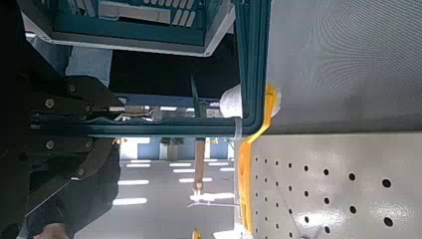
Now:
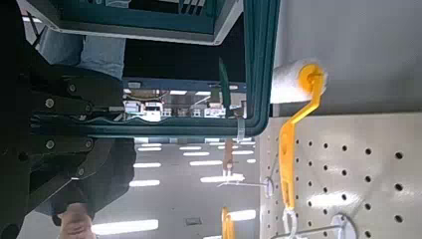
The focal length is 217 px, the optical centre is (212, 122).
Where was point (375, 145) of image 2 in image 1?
[332, 166]
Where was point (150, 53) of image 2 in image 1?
[137, 69]
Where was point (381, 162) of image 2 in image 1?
[337, 184]
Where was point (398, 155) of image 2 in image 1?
[351, 177]
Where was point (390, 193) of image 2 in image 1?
[346, 216]
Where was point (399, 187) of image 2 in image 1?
[353, 210]
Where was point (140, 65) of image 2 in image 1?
[127, 81]
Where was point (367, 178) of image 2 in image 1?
[326, 200]
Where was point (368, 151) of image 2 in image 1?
[326, 172]
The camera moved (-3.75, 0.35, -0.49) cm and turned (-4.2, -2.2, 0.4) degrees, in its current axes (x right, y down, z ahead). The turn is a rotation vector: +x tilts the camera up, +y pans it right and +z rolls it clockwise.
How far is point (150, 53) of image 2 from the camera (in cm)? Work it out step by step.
In image 1: (137, 69)
Lens distortion: small
With the camera's turn undone = (137, 69) rotated by (4.2, 2.2, -0.4) degrees = (144, 53)
Disparity in x = 144 − 150 = -6 px, too small to triangulate
Depth ≈ 146.7 cm
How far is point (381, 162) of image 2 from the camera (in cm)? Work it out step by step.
In image 1: (337, 184)
Lens distortion: small
With the camera's turn undone = (337, 184) rotated by (4.2, 2.2, -0.4) degrees = (346, 167)
Disparity in x = 346 − 381 = -35 px
Pixels from centre = 346 − 212 = 134 px
Depth = (focal length × move right − pixels from centre × move ahead) ÷ disparity = (217 × (-3.75) − 134 × (-0.49)) ÷ (-35) = (-813.75 − (-65.66)) ÷ (-35) = -748.09 ÷ (-35) = 21.4 cm
